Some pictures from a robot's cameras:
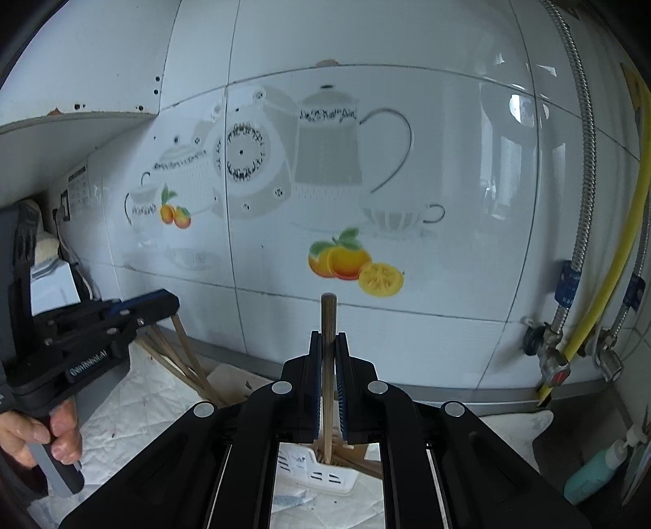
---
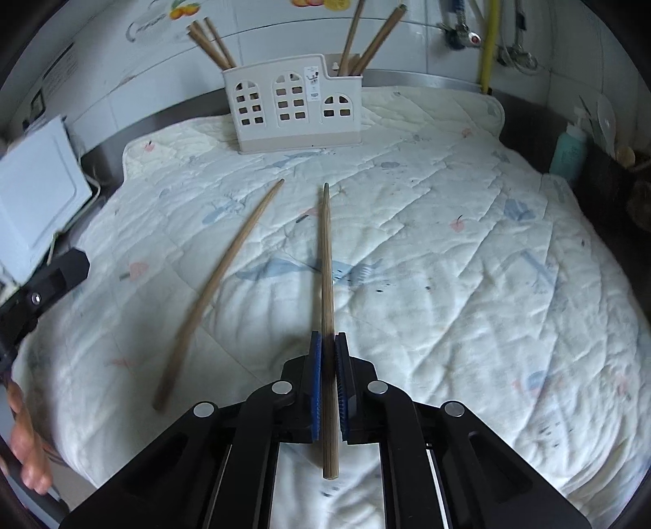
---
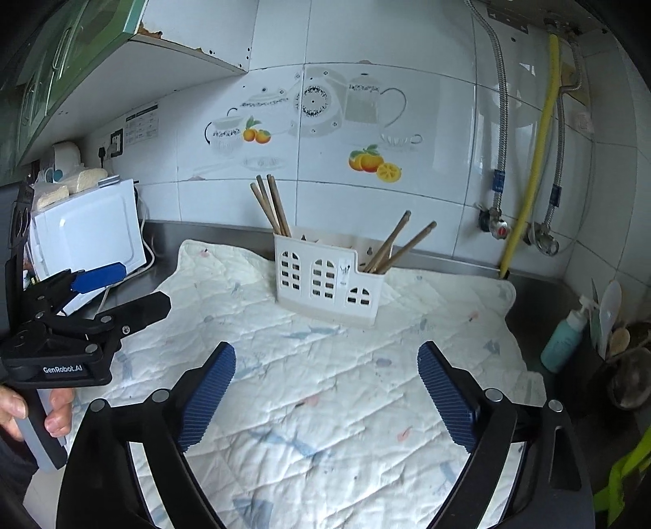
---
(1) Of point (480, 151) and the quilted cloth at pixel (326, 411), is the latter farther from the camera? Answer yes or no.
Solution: no
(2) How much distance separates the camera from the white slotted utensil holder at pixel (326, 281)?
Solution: 40.9 cm
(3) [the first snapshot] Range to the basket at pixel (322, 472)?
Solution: 21.1 cm
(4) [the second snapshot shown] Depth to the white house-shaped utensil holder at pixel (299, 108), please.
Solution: 28.3 cm
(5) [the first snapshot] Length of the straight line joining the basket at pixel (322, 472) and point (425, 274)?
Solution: 23.9 cm
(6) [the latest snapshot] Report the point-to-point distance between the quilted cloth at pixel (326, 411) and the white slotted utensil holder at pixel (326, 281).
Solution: 20.6 cm
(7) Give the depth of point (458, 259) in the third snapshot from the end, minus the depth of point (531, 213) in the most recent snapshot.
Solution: -13.4 cm
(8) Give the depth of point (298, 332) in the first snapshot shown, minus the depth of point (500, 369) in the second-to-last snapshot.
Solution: 19.5 cm
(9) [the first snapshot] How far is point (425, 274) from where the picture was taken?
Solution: 23.5 cm
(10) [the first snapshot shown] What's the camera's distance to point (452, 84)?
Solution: 15.7 cm
